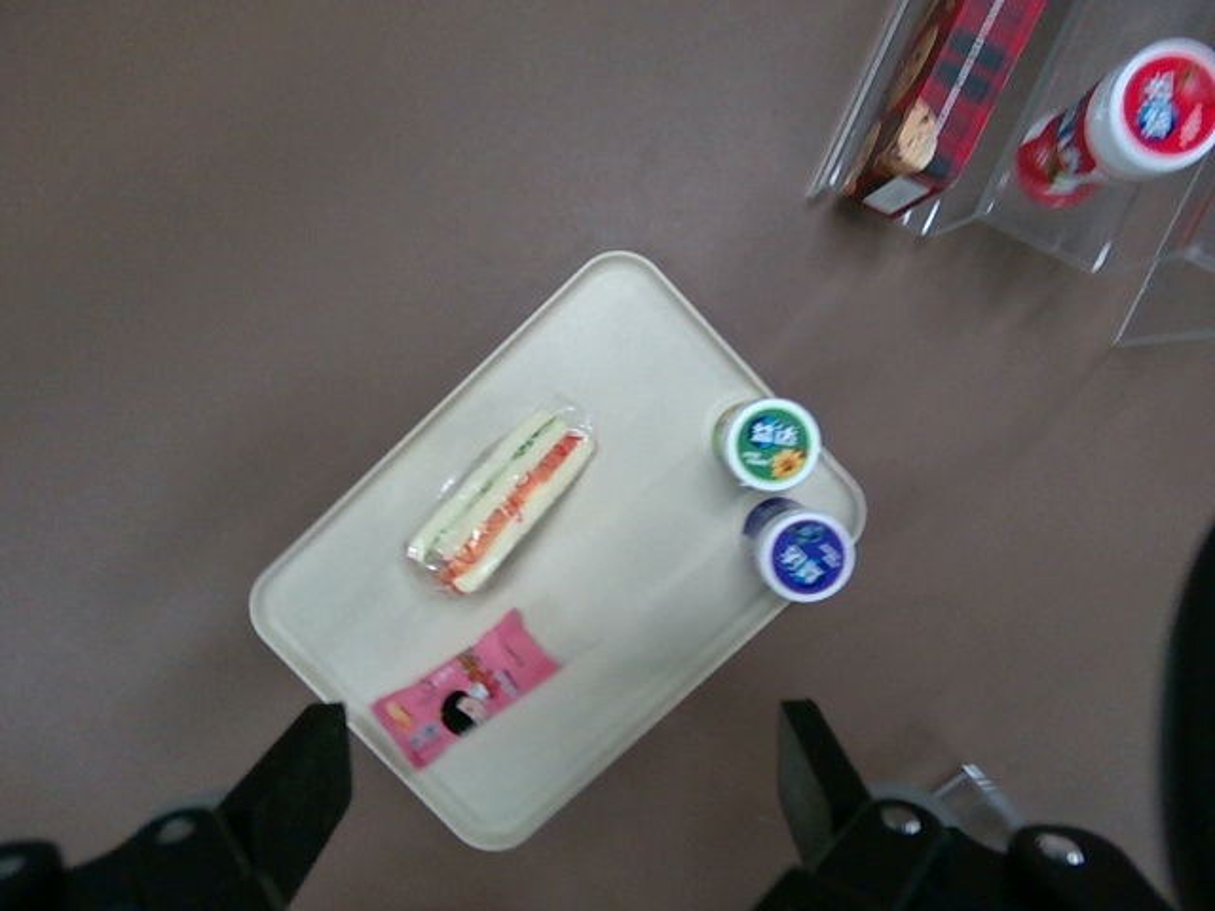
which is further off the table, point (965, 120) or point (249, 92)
It's point (965, 120).
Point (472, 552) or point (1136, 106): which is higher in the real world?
It's point (1136, 106).
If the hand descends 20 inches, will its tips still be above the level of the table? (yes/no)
No.
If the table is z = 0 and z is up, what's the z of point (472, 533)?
It's 3.0 inches up.
